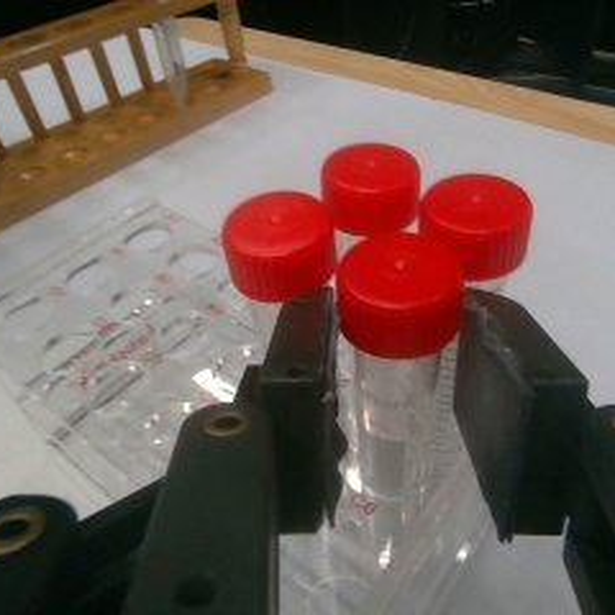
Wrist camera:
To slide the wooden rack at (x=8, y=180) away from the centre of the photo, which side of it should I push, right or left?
Right.

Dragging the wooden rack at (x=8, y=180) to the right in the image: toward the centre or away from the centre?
Toward the centre.

